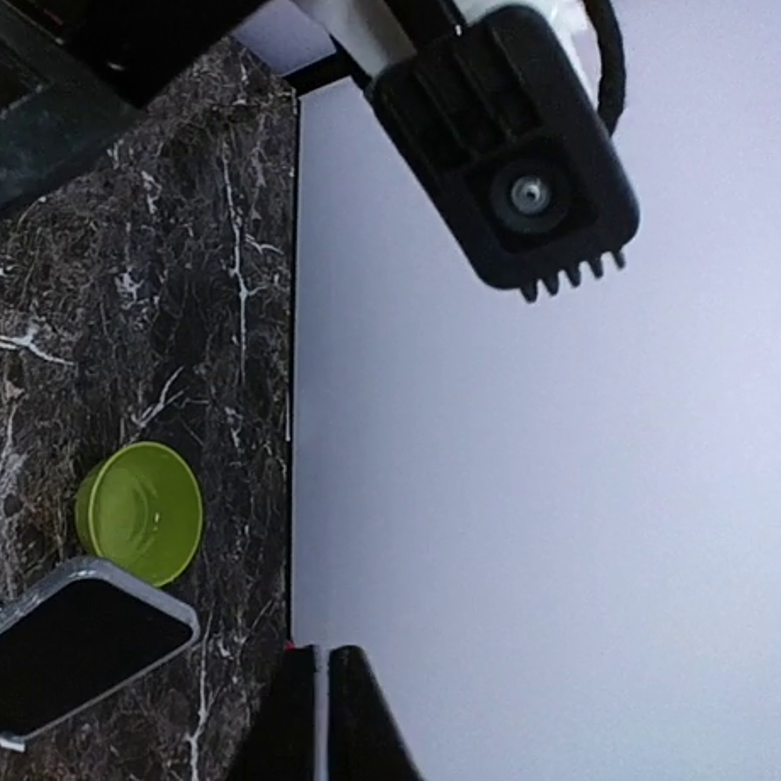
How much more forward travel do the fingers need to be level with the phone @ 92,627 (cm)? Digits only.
8.6

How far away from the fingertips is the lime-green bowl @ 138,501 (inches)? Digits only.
15.8

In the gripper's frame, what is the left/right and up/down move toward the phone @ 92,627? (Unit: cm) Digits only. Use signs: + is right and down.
-9.5, 10.0

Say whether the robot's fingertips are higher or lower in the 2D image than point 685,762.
higher

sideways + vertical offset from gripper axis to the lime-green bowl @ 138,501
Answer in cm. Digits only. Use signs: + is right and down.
-15.2, 20.7

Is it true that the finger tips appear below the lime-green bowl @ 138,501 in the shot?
yes

